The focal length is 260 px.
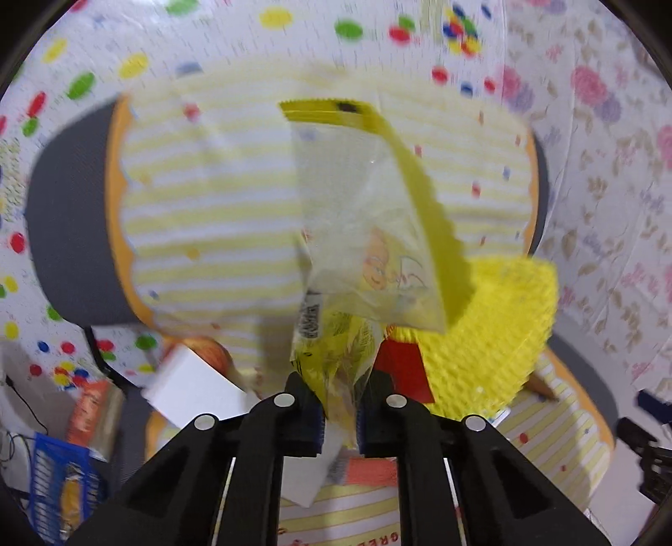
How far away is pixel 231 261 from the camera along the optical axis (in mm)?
228

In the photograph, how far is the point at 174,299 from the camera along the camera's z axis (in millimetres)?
234

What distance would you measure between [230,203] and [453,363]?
0.230 metres

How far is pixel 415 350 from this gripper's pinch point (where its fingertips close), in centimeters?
7.9

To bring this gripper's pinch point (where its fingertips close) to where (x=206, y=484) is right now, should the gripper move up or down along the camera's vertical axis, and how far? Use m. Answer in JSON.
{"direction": "down", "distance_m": 0.016}

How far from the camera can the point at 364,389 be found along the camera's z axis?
8.5cm

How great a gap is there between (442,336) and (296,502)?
192 millimetres

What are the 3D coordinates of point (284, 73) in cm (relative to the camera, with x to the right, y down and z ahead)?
(-5.1, -20.3, 18.1)

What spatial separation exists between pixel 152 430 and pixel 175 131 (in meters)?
0.317

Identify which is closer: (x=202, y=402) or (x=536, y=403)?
(x=202, y=402)

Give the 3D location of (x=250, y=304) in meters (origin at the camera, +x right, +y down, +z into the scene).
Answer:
(-0.092, 0.019, 0.260)

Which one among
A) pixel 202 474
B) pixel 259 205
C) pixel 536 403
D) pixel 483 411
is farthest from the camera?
pixel 536 403

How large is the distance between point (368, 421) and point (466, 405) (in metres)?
0.150

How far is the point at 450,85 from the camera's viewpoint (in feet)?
1.284

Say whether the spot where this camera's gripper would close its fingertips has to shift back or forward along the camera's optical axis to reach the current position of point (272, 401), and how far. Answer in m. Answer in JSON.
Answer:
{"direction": "back", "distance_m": 0.054}

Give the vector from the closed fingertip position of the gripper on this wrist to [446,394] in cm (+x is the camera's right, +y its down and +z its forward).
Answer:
(8.9, 5.3, 5.6)

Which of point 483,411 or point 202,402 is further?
point 202,402

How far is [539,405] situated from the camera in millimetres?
242

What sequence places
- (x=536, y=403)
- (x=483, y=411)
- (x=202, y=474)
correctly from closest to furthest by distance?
(x=202, y=474) < (x=483, y=411) < (x=536, y=403)

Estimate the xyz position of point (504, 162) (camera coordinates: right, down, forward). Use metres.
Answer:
(0.238, -0.177, 0.285)

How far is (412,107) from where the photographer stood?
0.231m

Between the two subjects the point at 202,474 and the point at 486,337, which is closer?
the point at 202,474

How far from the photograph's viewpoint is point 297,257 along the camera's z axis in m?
0.244

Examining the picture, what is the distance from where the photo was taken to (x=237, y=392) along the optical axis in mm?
249

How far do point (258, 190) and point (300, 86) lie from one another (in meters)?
0.111

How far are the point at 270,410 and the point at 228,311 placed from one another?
0.695 ft

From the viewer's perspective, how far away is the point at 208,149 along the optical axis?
0.608ft
